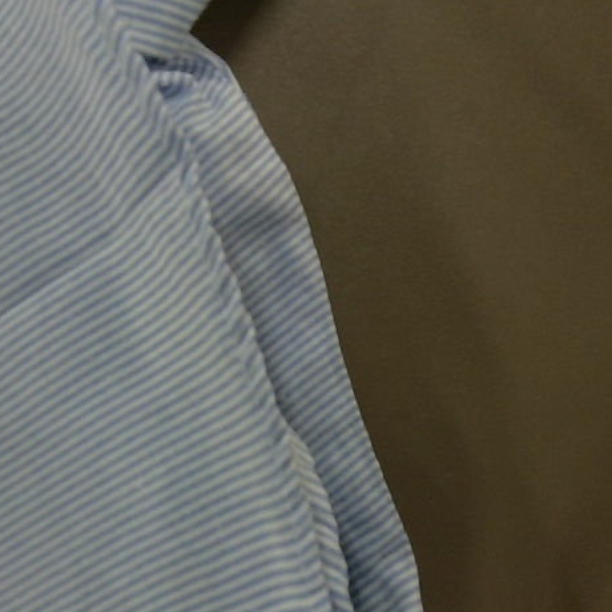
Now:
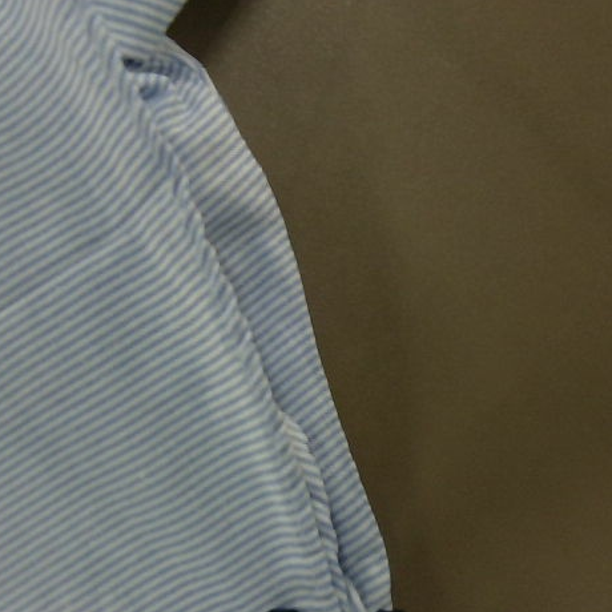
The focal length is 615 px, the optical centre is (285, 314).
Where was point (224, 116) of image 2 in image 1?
[248, 113]
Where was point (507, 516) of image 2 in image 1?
[538, 522]
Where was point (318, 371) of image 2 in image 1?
[340, 371]
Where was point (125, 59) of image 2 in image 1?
[148, 57]
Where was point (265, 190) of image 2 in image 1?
[289, 188]
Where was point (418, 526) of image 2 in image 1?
[446, 531]
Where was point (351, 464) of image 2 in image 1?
[378, 467]
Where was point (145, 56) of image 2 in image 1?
[169, 55]
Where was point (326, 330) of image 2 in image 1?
[351, 329]
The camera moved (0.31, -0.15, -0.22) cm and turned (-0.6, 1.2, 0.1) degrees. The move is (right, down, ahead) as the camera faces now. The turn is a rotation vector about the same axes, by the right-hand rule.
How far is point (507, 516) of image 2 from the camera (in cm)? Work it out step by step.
In image 1: (538, 522)
Lens distortion: small
Corrected for the turn = (538, 522) rotated by (0.6, -1.2, -0.1) degrees = (523, 513)
Parallax in x = 523 - 507 = 16 px
Pixels from centre = 523 - 285 = 238 px
Depth = (focal length · move right - pixels from centre · move ahead) / parallax = (615 · 0.31 - 238 · (-0.22)) / 16 = (190.65 - (-52.36)) / 16 = 243.01 / 16 = 15.2 cm
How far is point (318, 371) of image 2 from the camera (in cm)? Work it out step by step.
In image 1: (340, 371)
Lens distortion: small
Corrected for the turn = (340, 371) rotated by (0.6, -1.2, -0.1) degrees = (327, 364)
Parallax in x = 327 - 318 = 9 px, too small to triangulate
Depth by eye ≈ 15.3 cm
